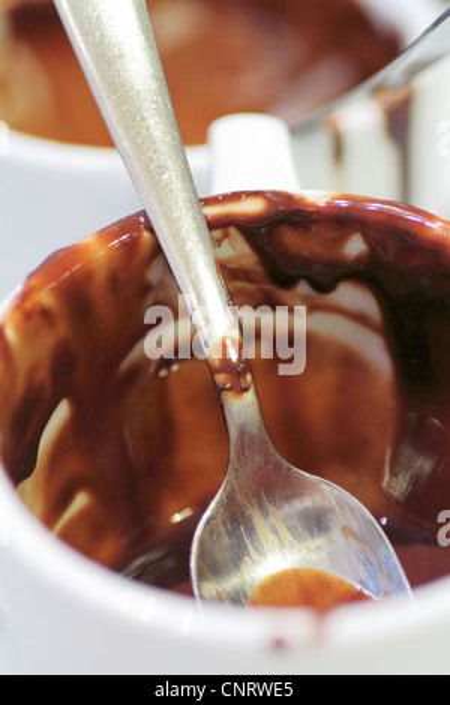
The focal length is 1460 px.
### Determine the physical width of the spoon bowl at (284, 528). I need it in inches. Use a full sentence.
The width of the spoon bowl at (284, 528) is 1.2 in.

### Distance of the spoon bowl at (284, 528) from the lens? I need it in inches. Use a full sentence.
From where the picture was taken, the spoon bowl at (284, 528) is about 8.8 in away.

